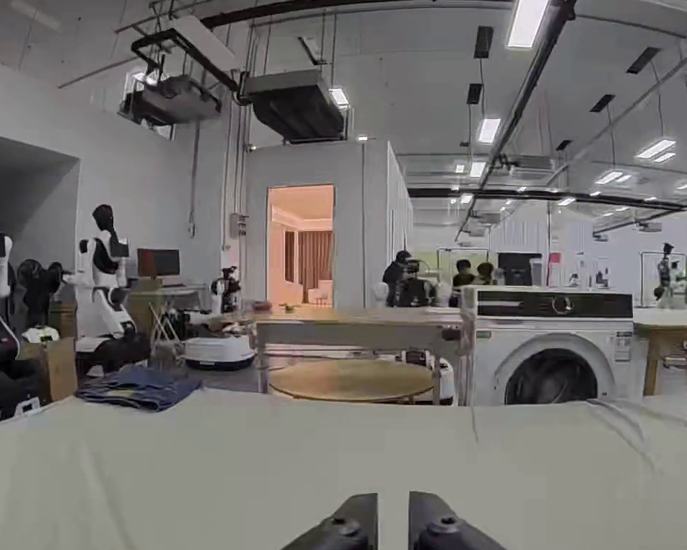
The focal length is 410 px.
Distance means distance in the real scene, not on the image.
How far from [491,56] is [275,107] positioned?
4.478m

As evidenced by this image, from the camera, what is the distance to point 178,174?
6.151 metres

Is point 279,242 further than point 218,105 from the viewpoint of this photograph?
Yes

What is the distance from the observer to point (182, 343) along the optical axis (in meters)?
4.157

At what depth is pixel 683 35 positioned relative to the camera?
15.160 feet

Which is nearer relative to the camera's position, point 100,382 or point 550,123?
point 100,382

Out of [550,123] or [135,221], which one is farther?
[550,123]

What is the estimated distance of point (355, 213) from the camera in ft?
21.223

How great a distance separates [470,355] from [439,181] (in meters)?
7.496

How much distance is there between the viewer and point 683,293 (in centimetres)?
511.1

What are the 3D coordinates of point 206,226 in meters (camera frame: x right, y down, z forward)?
(-2.110, -0.767, 6.110)

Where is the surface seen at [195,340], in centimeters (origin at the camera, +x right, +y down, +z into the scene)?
(-144.3, 60.6, 380.0)

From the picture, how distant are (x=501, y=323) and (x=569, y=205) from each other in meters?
7.167

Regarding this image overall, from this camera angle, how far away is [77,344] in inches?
127.80

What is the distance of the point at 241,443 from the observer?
0.695 meters

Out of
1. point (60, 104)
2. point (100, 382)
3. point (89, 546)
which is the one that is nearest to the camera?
point (89, 546)

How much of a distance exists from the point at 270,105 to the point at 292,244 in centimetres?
249.2

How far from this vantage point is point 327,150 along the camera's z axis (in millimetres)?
6588

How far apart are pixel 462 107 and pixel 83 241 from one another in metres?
7.553

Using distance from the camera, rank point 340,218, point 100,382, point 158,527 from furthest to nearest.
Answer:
point 340,218, point 100,382, point 158,527

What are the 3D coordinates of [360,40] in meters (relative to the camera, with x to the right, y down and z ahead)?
(0.219, -4.258, 6.743)

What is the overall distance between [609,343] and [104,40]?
755.3cm

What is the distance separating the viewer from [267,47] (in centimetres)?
633.1
